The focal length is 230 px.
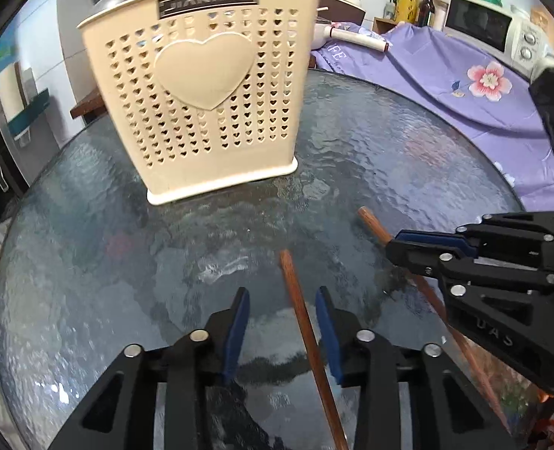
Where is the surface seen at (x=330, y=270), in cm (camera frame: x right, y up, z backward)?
(3.4, -2.9, -14.1)

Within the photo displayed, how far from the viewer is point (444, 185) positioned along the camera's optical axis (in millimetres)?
203

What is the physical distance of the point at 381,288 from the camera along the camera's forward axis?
0.438 feet

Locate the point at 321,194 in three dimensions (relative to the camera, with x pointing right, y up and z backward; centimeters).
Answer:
(3.6, 2.4, -18.2)

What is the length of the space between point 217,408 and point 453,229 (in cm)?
22.7

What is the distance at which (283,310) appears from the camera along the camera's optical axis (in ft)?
0.413

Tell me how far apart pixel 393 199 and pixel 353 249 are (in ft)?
0.232

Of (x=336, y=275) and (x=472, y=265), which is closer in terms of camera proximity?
(x=472, y=265)

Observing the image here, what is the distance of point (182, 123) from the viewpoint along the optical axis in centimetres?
13.0

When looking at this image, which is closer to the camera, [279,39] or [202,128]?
[279,39]

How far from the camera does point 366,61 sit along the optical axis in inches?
21.12

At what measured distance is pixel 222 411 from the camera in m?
0.088

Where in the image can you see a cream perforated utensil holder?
[206, 101]

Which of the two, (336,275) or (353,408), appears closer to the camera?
(353,408)

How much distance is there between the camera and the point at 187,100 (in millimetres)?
117

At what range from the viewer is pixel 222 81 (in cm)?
11.5

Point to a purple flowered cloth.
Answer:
(472, 86)

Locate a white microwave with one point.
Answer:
[502,30]

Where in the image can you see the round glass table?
(378,139)

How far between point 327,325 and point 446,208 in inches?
7.17

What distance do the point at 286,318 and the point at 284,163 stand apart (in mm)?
125
